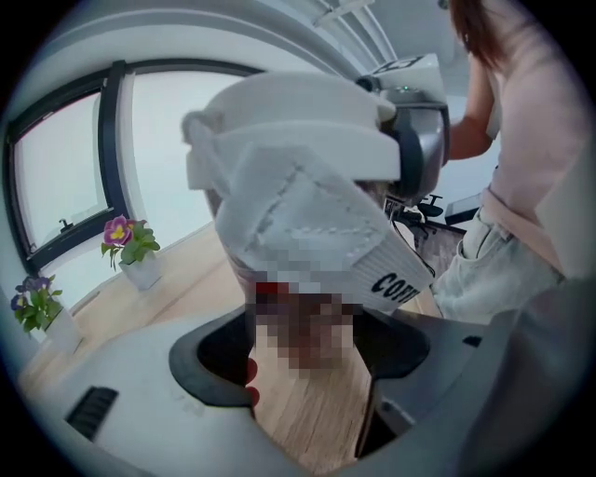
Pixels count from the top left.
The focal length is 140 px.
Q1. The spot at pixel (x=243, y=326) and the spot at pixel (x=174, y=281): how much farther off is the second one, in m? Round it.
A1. approximately 0.13 m

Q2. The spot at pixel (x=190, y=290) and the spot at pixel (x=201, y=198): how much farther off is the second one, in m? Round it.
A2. approximately 0.58 m

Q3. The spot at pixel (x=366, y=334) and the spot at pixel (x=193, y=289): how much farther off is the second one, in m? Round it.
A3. approximately 0.12 m

